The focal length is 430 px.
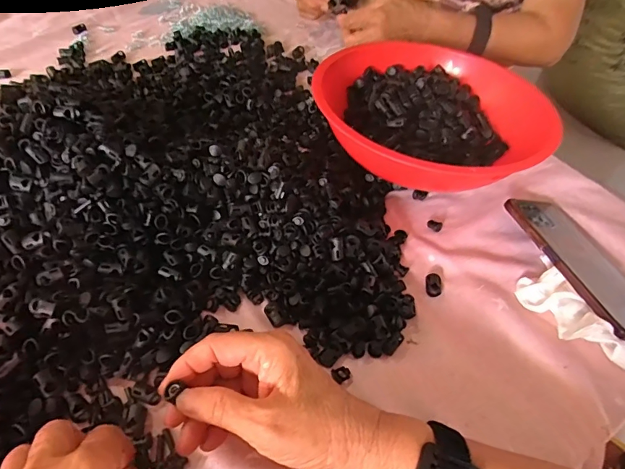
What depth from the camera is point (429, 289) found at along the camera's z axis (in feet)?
1.302

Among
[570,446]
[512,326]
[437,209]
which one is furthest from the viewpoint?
[437,209]

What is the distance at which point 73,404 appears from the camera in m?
0.302

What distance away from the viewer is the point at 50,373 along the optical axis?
0.300m

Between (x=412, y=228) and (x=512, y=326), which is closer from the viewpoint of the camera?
(x=512, y=326)

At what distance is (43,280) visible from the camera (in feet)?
1.083

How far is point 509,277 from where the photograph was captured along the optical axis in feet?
1.377

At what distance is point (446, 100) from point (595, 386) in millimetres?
314

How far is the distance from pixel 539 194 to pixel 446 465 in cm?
35.7

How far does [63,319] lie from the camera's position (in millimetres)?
316

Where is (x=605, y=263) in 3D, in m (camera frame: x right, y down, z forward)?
(0.283, 0.028, 0.428)

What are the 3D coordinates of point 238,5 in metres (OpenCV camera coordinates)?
(-0.134, -0.411, 0.767)

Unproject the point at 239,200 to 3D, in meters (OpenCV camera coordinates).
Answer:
(-0.067, -0.030, 0.386)

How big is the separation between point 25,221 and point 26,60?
365mm

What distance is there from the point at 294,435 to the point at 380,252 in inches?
7.34

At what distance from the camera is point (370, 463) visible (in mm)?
250

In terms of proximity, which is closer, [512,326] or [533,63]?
[512,326]

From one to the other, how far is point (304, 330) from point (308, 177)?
5.63 inches

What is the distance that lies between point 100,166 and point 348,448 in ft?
0.946

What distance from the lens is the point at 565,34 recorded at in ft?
2.181

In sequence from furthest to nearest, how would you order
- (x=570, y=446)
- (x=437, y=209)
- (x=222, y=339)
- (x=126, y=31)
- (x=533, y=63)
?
1. (x=533, y=63)
2. (x=126, y=31)
3. (x=437, y=209)
4. (x=570, y=446)
5. (x=222, y=339)

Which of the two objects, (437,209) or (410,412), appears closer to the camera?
(410,412)

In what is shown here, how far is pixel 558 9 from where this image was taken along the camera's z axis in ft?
2.123
